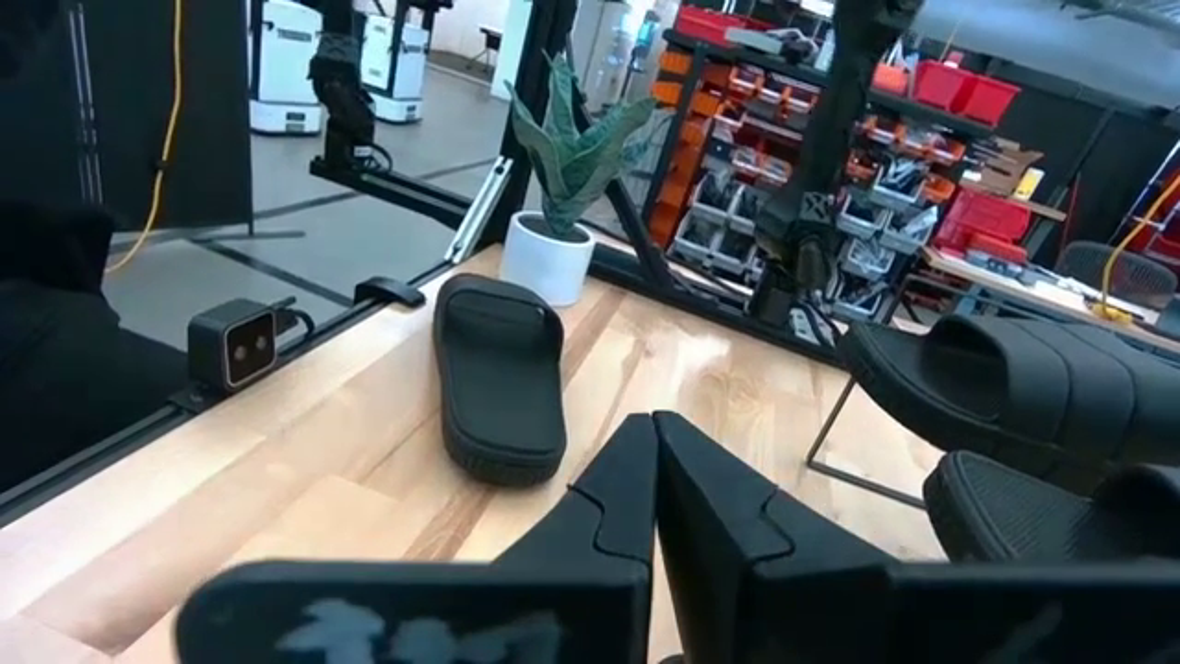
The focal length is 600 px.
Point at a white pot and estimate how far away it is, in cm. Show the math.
Position in the image: (542, 260)
Edges: (506, 246), (585, 272)
Span in pixels = √((585 − 506)² + (272 − 246)²) = 83 px
Actual span ≈ 8.7 cm
Distance from the camera = focal length × actual span ÷ span in pixels = 600 × 8.7 ÷ 83 = 62.9 cm
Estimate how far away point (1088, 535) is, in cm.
18.6
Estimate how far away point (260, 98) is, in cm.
289.9
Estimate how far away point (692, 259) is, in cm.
222.2
